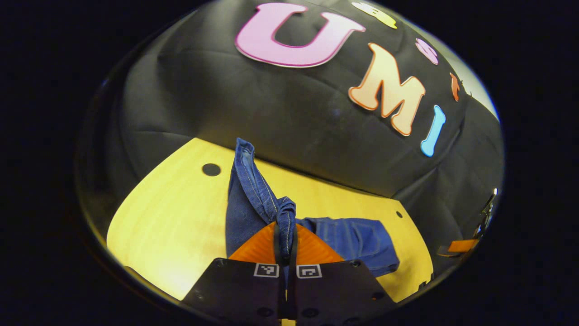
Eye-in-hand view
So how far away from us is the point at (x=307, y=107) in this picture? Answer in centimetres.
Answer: about 34.8 centimetres
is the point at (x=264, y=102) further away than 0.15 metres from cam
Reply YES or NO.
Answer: YES
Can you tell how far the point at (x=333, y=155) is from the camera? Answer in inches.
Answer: about 17.8 inches
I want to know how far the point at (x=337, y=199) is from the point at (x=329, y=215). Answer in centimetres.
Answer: about 10.0 centimetres
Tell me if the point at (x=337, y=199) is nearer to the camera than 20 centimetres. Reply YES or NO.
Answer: NO
